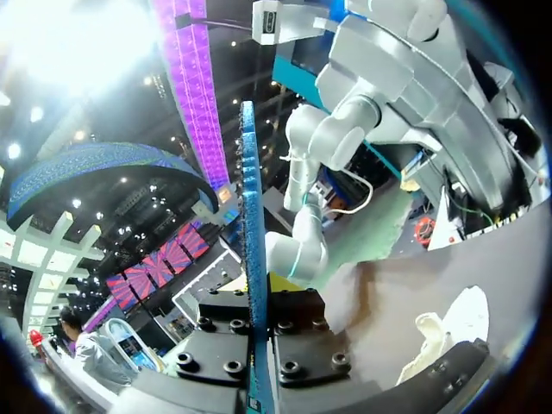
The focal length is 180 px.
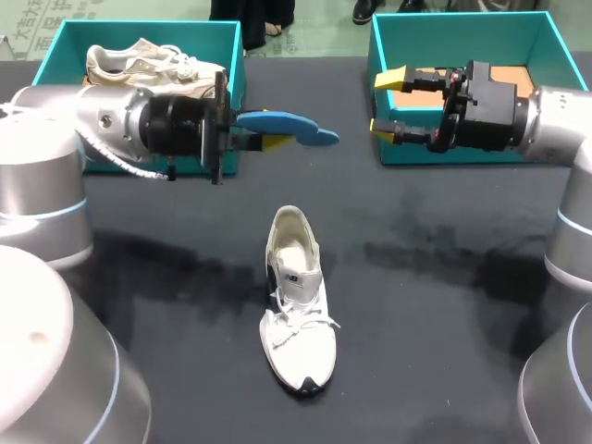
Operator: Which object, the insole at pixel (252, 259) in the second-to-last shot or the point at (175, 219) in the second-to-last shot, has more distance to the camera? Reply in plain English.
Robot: The farther one is the point at (175, 219) in the second-to-last shot.
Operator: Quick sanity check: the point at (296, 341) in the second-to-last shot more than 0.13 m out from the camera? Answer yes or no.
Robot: No
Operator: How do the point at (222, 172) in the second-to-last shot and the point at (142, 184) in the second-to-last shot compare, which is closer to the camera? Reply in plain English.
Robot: The point at (142, 184) in the second-to-last shot, it seems.
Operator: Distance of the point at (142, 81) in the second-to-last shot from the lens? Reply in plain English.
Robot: Approximately 2.71 m.
